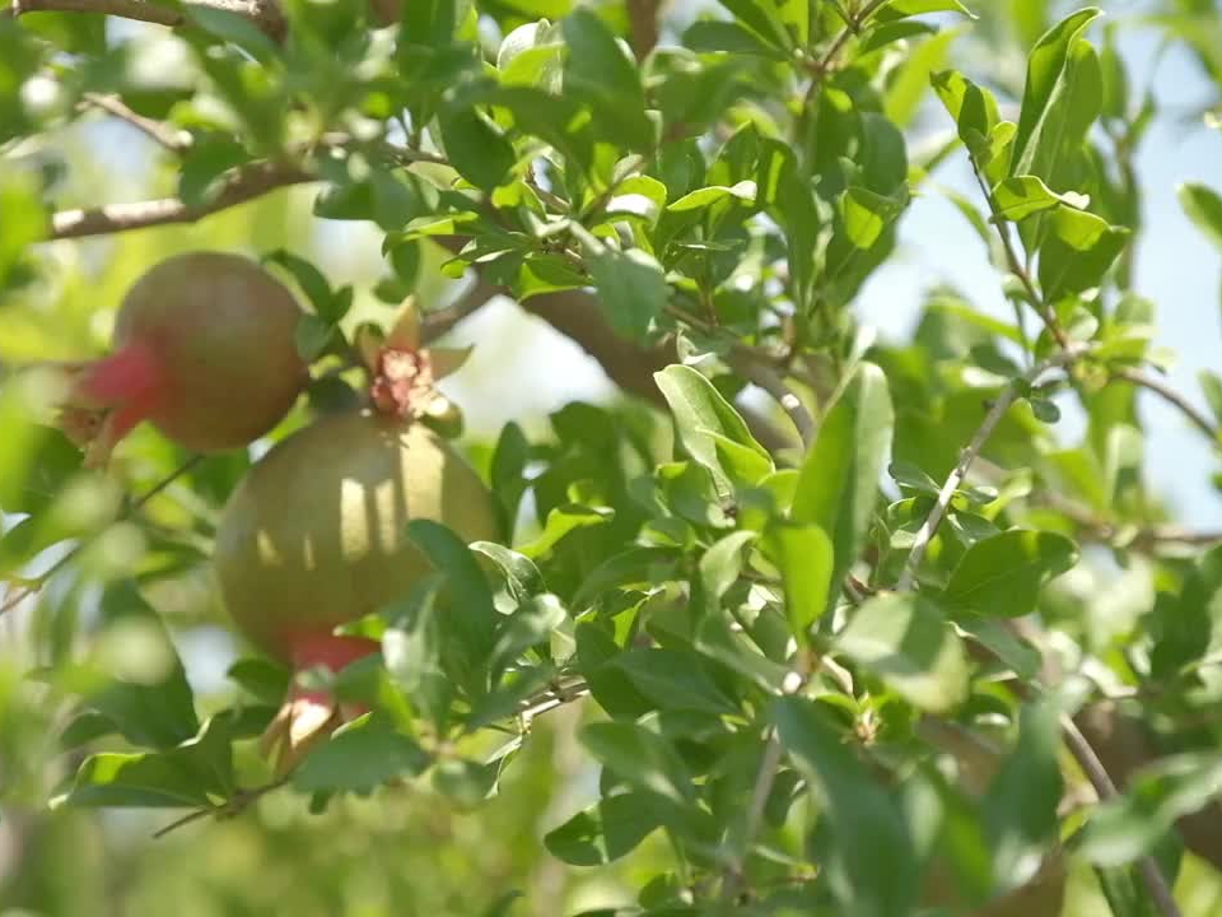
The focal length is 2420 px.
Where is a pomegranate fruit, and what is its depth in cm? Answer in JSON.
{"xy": [334, 547], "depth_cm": 64.3}
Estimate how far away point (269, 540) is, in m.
0.653
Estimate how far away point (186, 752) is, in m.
0.623
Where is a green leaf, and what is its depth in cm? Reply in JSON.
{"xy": [847, 469], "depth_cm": 51.4}
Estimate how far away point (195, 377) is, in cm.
67.5
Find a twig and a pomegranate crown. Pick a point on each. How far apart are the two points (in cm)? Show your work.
Twig: at (55, 227), depth ≈ 66.6 cm
Pomegranate crown: at (409, 369), depth ≈ 67.5 cm
Difference across the image ≈ 10.5 cm
Depth difference = 67.5 − 66.6 = 0.9 cm
Straight-line distance = √(difference across the image² + depth difference²) = √(10.5² + 0.9²) = 10.5 cm
